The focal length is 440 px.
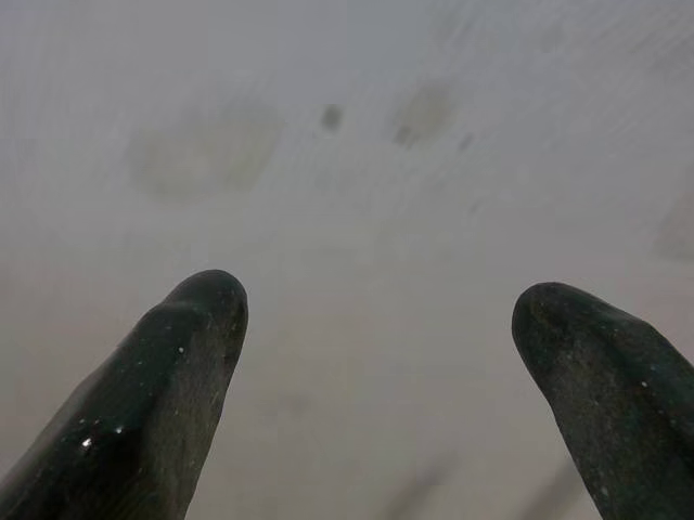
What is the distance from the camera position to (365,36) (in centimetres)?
18.3

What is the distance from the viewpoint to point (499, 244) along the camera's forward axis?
0.732 ft

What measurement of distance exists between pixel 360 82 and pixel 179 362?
0.160 meters

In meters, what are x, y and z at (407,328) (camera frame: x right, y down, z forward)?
(0.032, 0.040, 0.252)

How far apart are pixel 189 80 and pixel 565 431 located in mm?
195

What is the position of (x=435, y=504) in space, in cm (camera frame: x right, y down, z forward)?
(6.3, 18.3, 32.7)

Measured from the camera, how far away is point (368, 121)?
0.657 ft

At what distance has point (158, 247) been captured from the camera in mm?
238

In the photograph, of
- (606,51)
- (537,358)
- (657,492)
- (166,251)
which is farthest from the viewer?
(166,251)

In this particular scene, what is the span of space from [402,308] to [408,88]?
0.115m

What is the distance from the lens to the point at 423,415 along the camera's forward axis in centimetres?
28.3

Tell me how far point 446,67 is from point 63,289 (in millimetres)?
241

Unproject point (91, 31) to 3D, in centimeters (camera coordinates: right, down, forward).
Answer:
(-11.2, -9.8, 18.8)

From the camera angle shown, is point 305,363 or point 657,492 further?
point 305,363

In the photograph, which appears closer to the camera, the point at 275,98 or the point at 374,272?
the point at 275,98

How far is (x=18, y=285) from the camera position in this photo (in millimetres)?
255

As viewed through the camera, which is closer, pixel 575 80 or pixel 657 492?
pixel 657 492

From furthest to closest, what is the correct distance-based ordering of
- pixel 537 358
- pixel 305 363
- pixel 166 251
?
pixel 305 363
pixel 166 251
pixel 537 358

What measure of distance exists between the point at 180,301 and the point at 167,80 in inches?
6.06

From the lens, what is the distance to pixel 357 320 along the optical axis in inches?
9.92

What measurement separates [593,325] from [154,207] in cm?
21.1

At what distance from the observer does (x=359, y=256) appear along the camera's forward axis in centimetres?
23.3

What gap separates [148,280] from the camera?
24.8 centimetres
